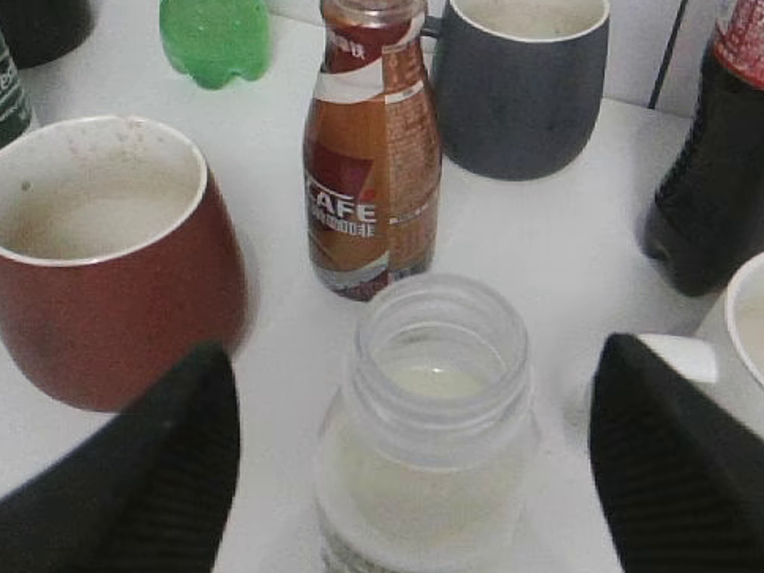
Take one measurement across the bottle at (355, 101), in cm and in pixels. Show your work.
True span ≈ 4.4 cm
Edge pixels: (313, 101), (431, 101)
Apparent span = 431 - 313 = 118 px
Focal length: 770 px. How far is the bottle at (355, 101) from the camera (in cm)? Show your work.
Distance from the camera = focal length * true span / apparent span = 770 * 4.4 / 118 = 28.7 cm
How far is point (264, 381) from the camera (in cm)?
30.5
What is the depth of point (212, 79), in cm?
44.2
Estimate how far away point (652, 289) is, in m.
0.350
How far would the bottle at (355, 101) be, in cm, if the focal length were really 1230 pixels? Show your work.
Distance from the camera = focal length * true span / apparent span = 1230 * 4.4 / 118 = 45.9 cm
